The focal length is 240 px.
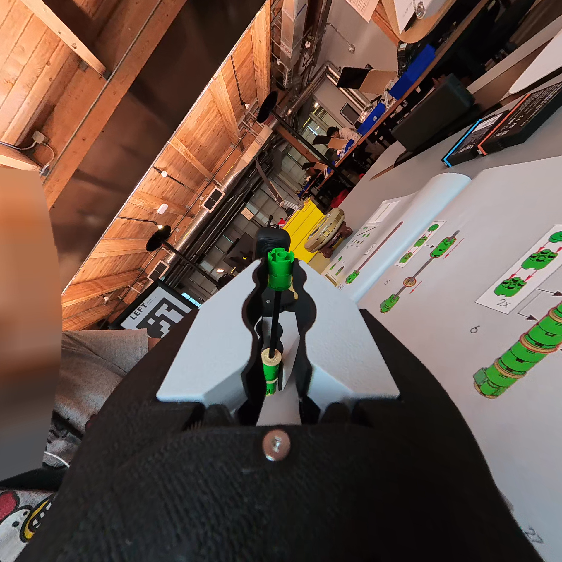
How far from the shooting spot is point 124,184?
2735 mm

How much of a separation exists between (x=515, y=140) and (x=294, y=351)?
10.63 inches

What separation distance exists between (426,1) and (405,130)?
22.0 cm

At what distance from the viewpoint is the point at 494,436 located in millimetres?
90

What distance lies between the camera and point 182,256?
296.1cm

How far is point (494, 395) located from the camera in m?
0.098

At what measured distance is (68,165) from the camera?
2.642 meters

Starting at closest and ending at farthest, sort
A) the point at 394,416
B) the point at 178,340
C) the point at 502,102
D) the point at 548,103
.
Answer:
the point at 394,416 < the point at 178,340 < the point at 548,103 < the point at 502,102

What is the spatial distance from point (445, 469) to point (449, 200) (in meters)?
0.247

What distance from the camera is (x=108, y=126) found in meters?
2.601

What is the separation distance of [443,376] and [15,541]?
380 millimetres

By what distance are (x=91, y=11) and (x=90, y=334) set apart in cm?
356.5

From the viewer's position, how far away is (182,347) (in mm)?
78

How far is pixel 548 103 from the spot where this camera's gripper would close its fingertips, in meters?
0.251

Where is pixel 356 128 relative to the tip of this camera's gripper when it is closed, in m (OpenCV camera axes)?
(1.141, -2.304, 3.426)

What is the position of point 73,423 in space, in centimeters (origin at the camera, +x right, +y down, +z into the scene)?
(-25.0, 17.2, 28.4)

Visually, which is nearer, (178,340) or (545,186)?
(178,340)

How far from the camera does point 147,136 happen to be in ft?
8.681

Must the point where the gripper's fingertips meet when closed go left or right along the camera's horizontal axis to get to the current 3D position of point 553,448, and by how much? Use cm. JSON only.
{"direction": "right", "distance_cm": 9.0}

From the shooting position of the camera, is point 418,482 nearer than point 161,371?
Yes

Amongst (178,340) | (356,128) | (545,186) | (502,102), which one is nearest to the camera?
(178,340)

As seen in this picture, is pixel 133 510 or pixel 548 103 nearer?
pixel 133 510

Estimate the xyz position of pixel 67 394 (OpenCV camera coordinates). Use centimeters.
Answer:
(-27.2, 14.4, 30.0)

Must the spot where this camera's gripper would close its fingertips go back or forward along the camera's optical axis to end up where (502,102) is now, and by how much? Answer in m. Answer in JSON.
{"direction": "forward", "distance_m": 0.136}

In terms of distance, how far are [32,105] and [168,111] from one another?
1267mm

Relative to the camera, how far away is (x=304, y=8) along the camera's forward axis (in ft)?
12.236

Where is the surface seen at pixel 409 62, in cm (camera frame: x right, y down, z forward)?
(91.6, -156.5, 168.7)
